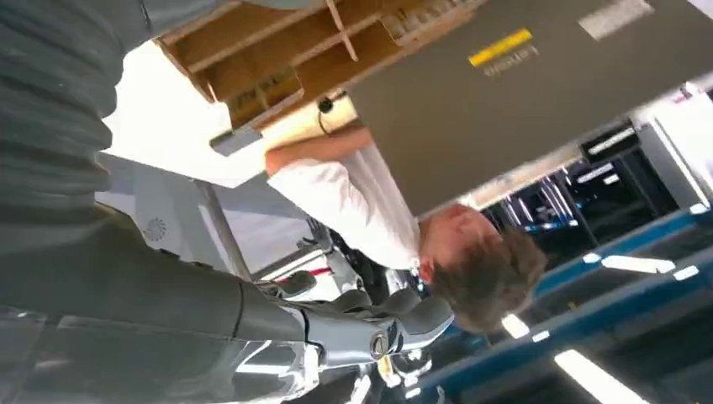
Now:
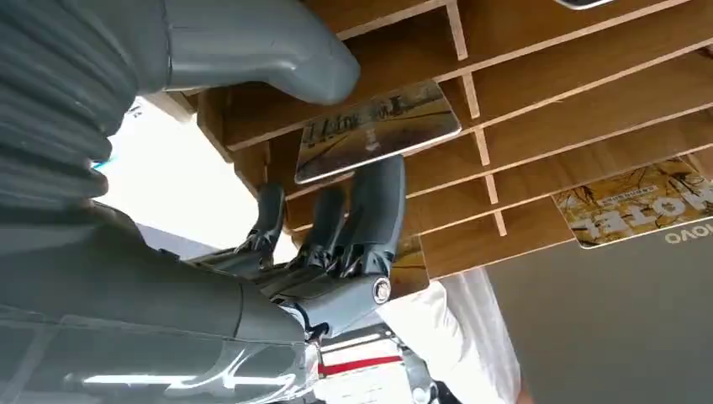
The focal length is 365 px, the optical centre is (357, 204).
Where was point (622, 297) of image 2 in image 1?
[460, 120]
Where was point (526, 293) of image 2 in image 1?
[396, 132]
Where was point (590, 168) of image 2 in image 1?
out of view
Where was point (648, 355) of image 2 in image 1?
[476, 153]
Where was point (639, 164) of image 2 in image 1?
out of view
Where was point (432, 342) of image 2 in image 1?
[341, 215]
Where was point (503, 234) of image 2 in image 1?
[354, 58]
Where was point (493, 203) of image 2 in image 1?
[340, 28]
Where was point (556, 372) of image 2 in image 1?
[420, 181]
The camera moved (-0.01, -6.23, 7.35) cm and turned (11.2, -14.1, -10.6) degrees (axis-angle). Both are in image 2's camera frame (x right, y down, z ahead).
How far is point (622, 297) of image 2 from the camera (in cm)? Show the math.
In image 1: (460, 120)
Lens distortion: small
Without the rotation = (460, 120) rotated by (-11.2, 14.1, 10.6) degrees = (571, 218)
Shift in y = 218 - 297 = -79 px
Pixels from centre = 218 - 204 = 14 px
Depth = (focal length · move down - pixels from centre · move ahead) / shift = (365 · (-6.23) - 14 · 7.35) / (-79) = (-2273.95 - 102.9) / (-79) = -2376.85 / (-79) = 30.1 cm
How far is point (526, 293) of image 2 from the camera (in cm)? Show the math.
In image 1: (396, 132)
Lens distortion: small
Without the rotation = (396, 132) rotated by (-11.2, 14.1, 10.6) degrees = (496, 219)
Shift in y = 219 - 293 = -74 px
Pixels from centre = 219 - 204 = 15 px
Depth = (focal length · move down - pixels from centre · move ahead) / shift = (365 · (-6.23) - 15 · 7.35) / (-74) = (-2273.95 - 110.25) / (-74) = -2384.2 / (-74) = 32.2 cm
